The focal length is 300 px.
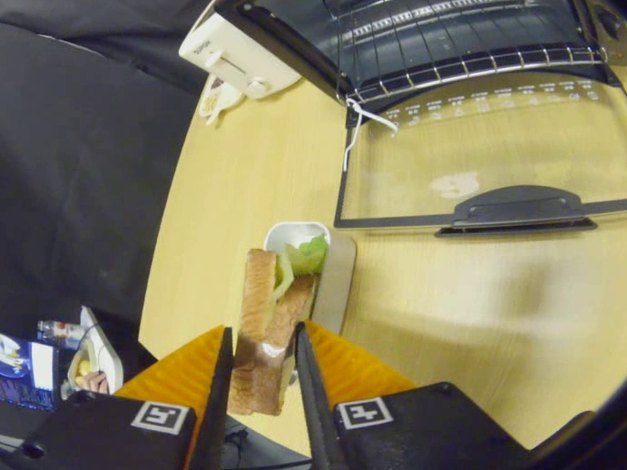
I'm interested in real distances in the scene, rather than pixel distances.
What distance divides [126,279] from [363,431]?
0.906 metres

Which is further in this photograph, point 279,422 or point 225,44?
point 225,44

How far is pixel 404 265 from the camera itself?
0.717 feet

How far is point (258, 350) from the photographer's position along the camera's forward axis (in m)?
0.122

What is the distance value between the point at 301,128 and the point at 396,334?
10.98 inches

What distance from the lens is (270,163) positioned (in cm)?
36.0

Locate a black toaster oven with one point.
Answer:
[426,5]

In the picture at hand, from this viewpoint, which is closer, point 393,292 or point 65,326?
point 393,292

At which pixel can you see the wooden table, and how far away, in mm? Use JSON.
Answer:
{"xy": [491, 314], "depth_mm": 167}

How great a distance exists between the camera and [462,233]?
0.626 feet

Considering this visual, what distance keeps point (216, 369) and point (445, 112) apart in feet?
0.881

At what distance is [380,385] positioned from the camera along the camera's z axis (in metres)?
0.091

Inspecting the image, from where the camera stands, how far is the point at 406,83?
0.706ft

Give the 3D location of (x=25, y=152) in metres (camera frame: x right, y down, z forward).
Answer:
(-0.763, -0.247, 0.487)

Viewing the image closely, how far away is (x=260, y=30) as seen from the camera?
0.552ft

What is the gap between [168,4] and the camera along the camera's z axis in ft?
1.442

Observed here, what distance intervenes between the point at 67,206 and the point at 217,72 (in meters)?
0.636

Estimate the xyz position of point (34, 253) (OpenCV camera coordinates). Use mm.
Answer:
(-749, 77, 543)
